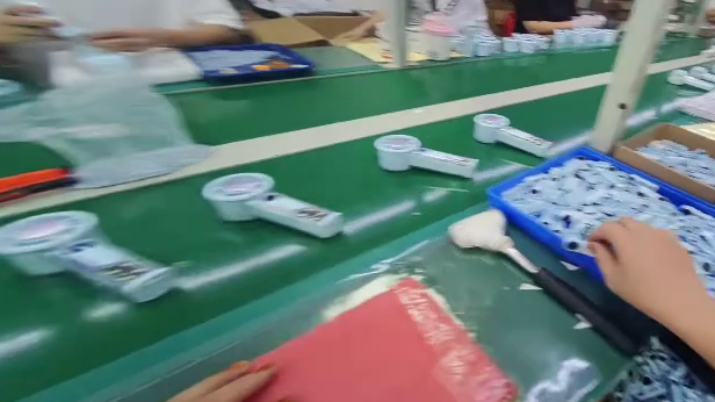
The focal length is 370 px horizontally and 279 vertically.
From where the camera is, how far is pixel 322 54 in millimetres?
1151

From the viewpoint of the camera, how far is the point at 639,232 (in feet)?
1.001

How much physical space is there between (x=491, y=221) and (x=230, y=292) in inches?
10.87

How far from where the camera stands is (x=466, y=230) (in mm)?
474

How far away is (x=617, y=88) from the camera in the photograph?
0.435 metres

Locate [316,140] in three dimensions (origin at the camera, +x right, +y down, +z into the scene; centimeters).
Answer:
(-7.0, -13.5, 72.6)

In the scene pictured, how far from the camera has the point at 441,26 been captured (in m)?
1.079

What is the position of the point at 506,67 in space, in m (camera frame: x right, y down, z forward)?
(0.482, -0.648, 1.261)

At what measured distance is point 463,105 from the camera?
0.752 meters

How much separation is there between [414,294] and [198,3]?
1156 millimetres

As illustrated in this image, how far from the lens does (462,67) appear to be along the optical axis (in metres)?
1.159

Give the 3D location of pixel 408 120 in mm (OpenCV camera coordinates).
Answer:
(76, -198, 744)

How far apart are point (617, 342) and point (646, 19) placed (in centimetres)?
51.2

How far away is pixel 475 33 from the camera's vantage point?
111.2 cm

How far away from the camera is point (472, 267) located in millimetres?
464

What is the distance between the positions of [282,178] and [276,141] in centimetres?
8.8
